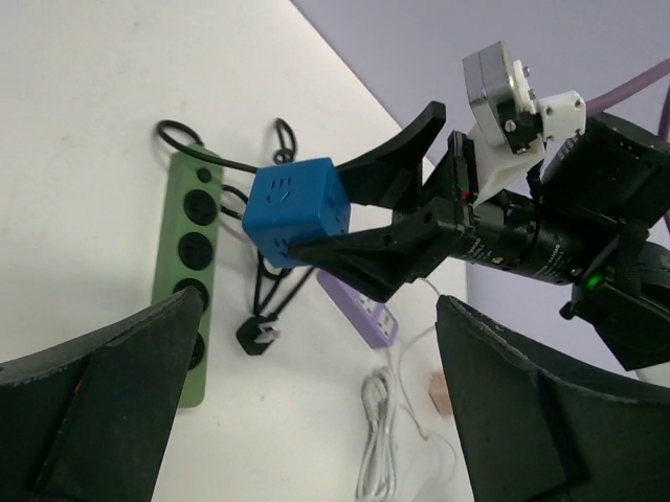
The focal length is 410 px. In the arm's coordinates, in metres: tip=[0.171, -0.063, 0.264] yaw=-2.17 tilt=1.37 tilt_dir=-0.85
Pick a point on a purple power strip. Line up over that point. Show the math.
Purple power strip: pixel (371, 318)
Where the gripper would land: (52, 352)
Gap right in the image ≈ 0.364 m
Gap up in the image ≈ 0.085 m
Image right, in the arm's axes = (cos(yaw), sin(yaw)) = (cos(-2.17), sin(-2.17)) = (-0.564, -0.826)
Image up, in the arm's axes = (-sin(yaw), cos(yaw)) = (0.826, -0.564)
Move = gap right * image right + gap up * image up = 0.364 * (-0.564, -0.826) + 0.085 * (0.826, -0.564) = (-0.135, -0.349) m
New position = tip + move = (0.171, -0.063) + (-0.135, -0.349) = (0.036, -0.412) m
Distance to move = sqrt((-0.135)^2 + (-0.349)^2) = 0.374 m
Already lined up (within 0.02 m)? 0.374 >= 0.02, so no
